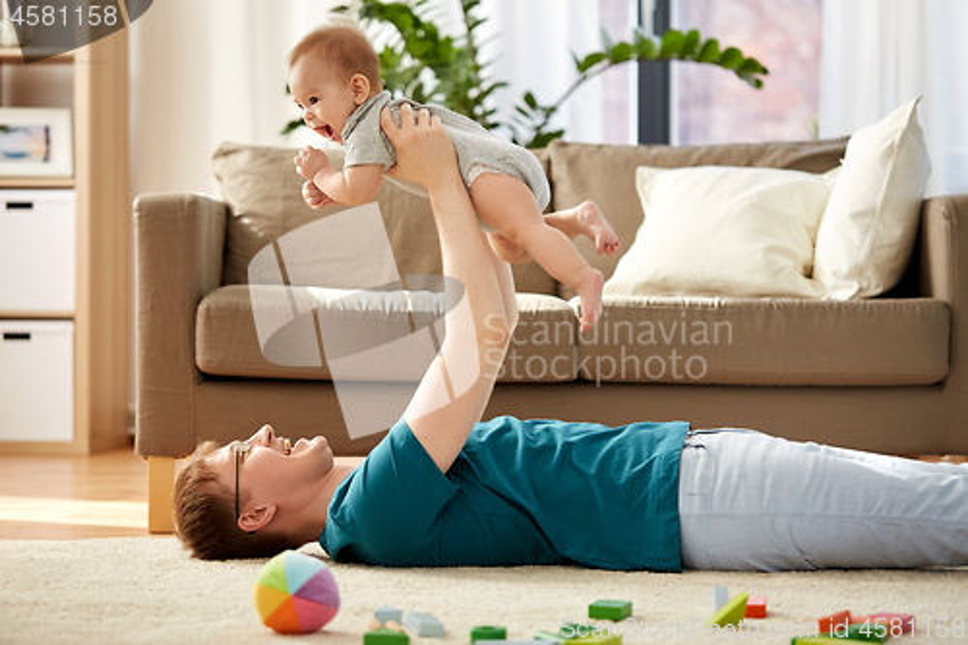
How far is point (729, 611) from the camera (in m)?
3.91
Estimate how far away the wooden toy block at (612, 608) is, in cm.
394.5
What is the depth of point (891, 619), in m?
3.90
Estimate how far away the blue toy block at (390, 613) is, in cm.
390.4
